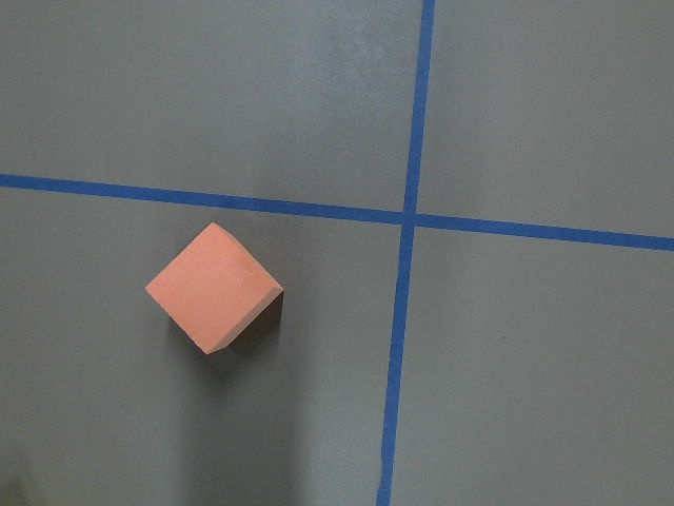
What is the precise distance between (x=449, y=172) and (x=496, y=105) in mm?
66

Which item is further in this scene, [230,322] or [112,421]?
[112,421]

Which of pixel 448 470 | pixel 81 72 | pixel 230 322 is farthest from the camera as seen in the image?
pixel 81 72

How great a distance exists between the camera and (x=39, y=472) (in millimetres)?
364

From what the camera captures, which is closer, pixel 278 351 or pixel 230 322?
pixel 230 322

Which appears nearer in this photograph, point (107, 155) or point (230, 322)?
point (230, 322)

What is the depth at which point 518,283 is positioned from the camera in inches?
14.70

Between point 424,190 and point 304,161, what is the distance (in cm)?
9.7

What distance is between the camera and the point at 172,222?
38.0 cm

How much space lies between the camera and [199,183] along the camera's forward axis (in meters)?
0.38

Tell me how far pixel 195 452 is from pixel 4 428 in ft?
0.48

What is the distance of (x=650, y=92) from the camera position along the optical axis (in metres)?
0.39

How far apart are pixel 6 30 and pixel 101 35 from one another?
7.9 centimetres

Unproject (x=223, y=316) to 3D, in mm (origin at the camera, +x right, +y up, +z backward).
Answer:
(-71, -41, -305)

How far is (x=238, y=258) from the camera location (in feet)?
1.02

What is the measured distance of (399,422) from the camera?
0.36m

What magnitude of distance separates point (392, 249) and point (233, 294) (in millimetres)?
132

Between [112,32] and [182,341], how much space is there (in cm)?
25.6

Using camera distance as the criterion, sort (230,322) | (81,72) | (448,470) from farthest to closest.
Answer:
(81,72)
(448,470)
(230,322)

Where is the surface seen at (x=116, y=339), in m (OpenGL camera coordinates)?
(-0.169, -0.068, -0.372)

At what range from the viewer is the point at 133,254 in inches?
14.88

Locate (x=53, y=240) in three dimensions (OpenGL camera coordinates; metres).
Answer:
(-0.222, 0.008, -0.379)

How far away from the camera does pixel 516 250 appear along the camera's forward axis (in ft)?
1.23
